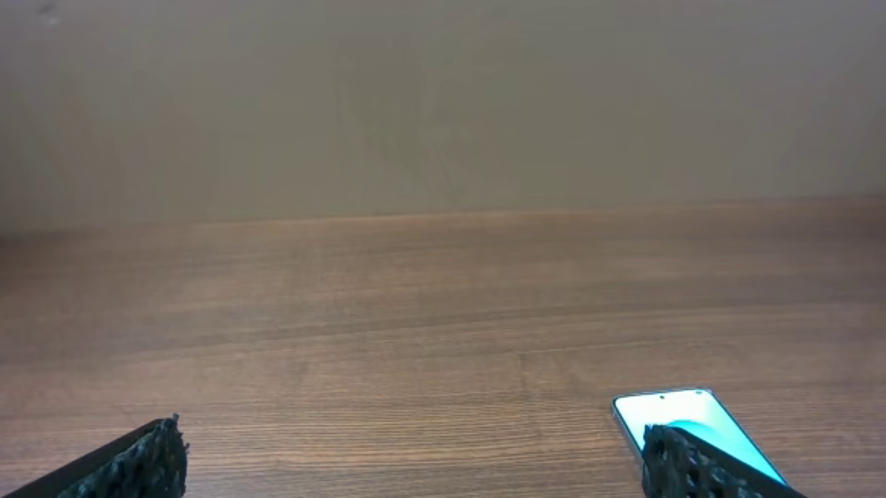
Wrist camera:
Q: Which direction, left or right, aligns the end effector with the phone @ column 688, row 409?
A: right
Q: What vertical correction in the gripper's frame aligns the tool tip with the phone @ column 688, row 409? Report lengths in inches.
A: down by 5.7
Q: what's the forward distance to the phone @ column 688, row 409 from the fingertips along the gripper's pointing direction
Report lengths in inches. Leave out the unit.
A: 6.9
